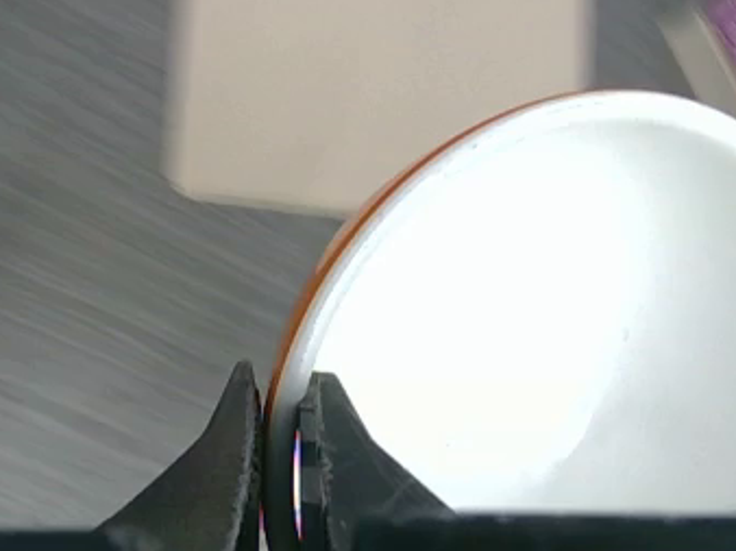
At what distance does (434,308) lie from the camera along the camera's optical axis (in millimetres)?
170

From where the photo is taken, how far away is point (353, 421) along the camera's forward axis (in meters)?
0.12

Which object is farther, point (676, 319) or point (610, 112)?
point (676, 319)

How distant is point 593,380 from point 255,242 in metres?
0.26

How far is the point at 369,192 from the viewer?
0.45 metres

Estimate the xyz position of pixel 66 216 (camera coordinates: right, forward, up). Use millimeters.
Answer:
(-137, 379, 27)

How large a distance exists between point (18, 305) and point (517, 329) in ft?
0.86

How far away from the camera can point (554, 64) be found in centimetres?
50.8

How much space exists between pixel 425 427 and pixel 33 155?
268 millimetres

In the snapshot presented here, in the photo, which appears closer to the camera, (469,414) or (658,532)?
(658,532)

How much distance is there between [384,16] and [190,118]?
12.4 cm

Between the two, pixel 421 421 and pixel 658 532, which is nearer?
pixel 658 532

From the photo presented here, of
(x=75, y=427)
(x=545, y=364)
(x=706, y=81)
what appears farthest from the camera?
(x=706, y=81)

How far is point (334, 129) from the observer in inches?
17.39

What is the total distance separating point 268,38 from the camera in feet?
1.41

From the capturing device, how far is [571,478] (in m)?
0.19

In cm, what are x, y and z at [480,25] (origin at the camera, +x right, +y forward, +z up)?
(6.2, 48.4, 14.0)

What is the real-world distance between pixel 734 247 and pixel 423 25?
1.089 ft

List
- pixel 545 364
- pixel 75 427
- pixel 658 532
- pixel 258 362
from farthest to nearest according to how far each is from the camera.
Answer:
pixel 258 362, pixel 75 427, pixel 545 364, pixel 658 532

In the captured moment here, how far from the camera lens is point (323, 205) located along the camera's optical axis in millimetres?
439

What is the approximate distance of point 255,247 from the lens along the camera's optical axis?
16.65 inches

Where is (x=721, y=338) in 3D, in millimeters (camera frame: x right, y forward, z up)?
(70, 175, -13)

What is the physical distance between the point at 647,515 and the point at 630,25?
1.458ft
